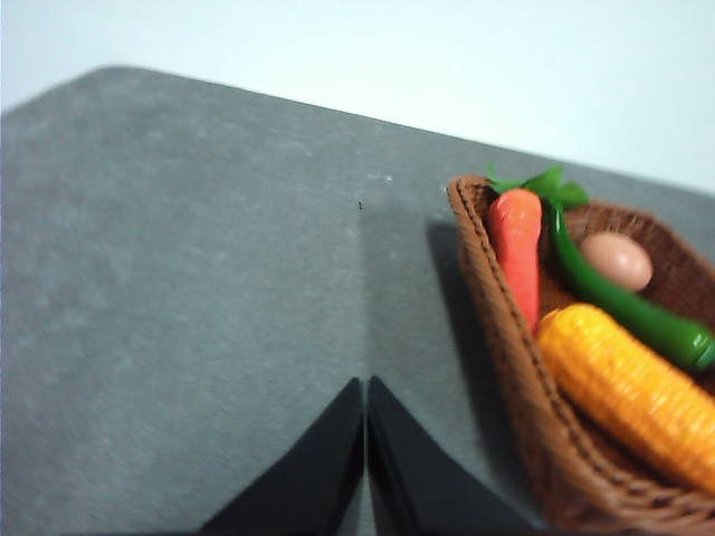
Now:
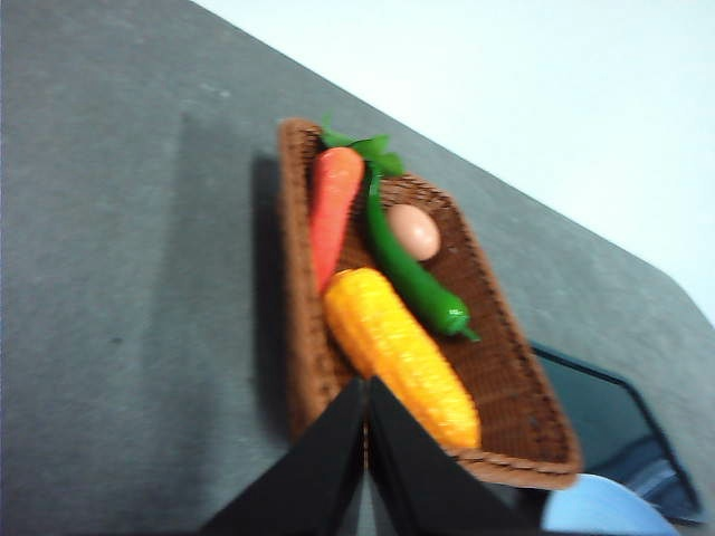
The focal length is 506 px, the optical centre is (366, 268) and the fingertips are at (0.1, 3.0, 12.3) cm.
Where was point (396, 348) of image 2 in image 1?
[641, 388]
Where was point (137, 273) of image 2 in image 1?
[348, 347]
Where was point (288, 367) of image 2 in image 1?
[517, 428]
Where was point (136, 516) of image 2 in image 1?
out of view
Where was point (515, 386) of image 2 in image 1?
out of view
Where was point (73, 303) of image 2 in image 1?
[299, 381]
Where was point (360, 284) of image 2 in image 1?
[576, 321]
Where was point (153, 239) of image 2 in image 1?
[355, 315]
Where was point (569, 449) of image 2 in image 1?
out of view
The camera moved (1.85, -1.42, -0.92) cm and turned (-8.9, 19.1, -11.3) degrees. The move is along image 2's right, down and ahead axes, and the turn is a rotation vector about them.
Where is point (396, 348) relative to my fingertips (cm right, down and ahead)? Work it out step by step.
In image 1: (641, 388)
Lens distortion: small
Corrected for the turn = (641, 388) rotated by (8.9, -19.1, 11.3) degrees = (429, 328)
Disparity in x = 429 - 396 = 33 px
Pixels from centre = 429 - 366 = 63 px
Depth = (focal length × move right - pixels from centre × move ahead) / disparity = (506 × 1.85 - 63 × (-0.92)) / 33 = (936.1 - (-57.96)) / 33 = 994.06 / 33 = 30.1 cm
Right of the camera = (x - centre x) × depth / focal length = (396 - 366) × 30.1 / 506 = 1.8 cm
Down from the camera = (y - centre y) × depth / focal length = (348 - 268) × 30.1 / 506 = 4.8 cm
From the fingertips = (right, down, depth) - fingertips = (1.8, 4.8, 30.1) - (0.1, 3.0, 12.3) = (1.7, 1.8, 17.8) cm
If I closed now, would that point be between the fingertips? no
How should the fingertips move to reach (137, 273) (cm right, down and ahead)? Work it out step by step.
In image 1: (348, 347)
Lens distortion: small, but there's too little parallax to triangulate reliably
Estimated depth ≈ 30.5 cm
Right of the camera = (x - centre x) × depth / focal length = (137 - 366) × 30.5 / 506 = -13.8 cm
Down from the camera = (y - centre y) × depth / focal length = (273 - 268) × 30.5 / 506 = 0.3 cm
From the fingertips = (right, down, depth) - fingertips = (-13.8, 0.3, 30.5) - (0.1, 3.0, 12.3) = (-13.9, -2.7, 18.2) cm
If I closed now, would that point be between the fingertips? no
